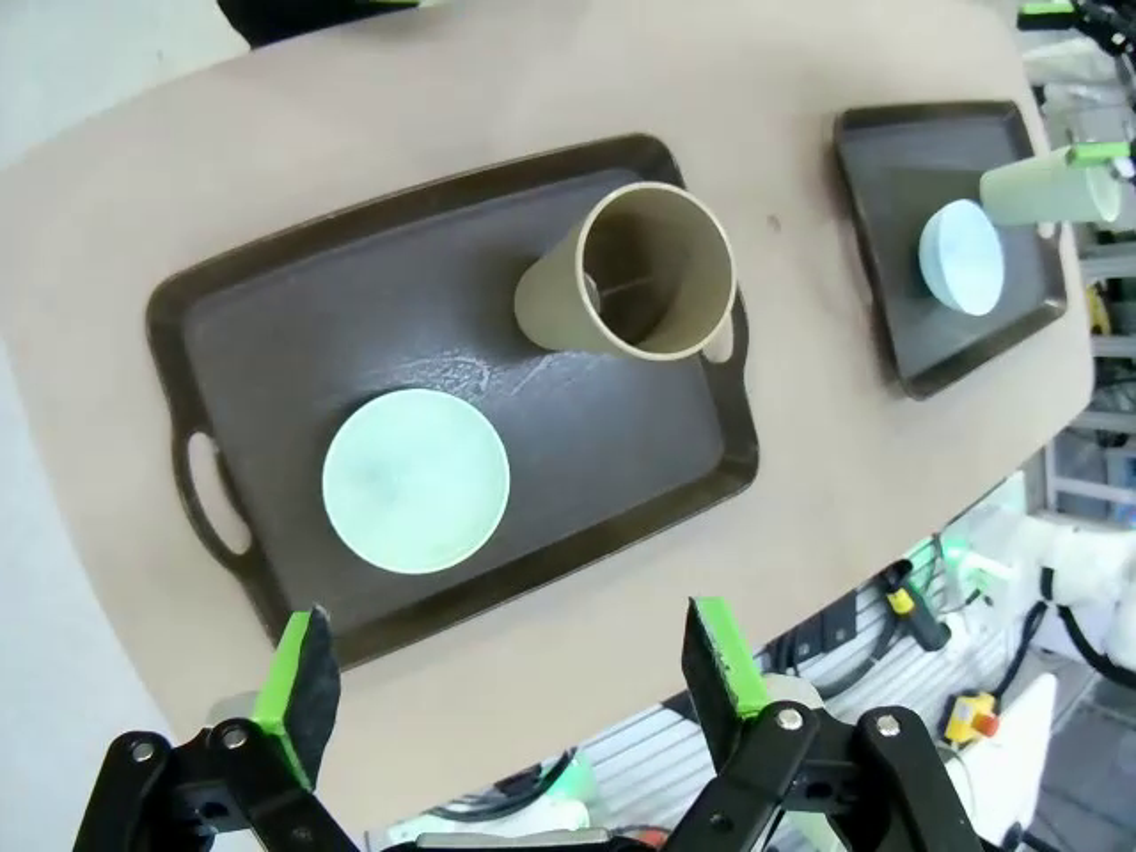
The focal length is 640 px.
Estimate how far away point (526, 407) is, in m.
0.461
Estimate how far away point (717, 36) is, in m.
0.484
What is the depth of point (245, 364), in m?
0.400
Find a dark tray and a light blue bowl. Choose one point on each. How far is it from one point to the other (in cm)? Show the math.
Dark tray: at (377, 297), depth ≈ 42.2 cm
Light blue bowl: at (416, 465), depth ≈ 39.1 cm
Gap in the image plane ≈ 11.9 cm
Depth gap = 42.2 − 39.1 = 3.1 cm
Straight-line distance = √(gap in the image plane² + depth gap²) = √(11.9² + 3.1²) = 12.3 cm
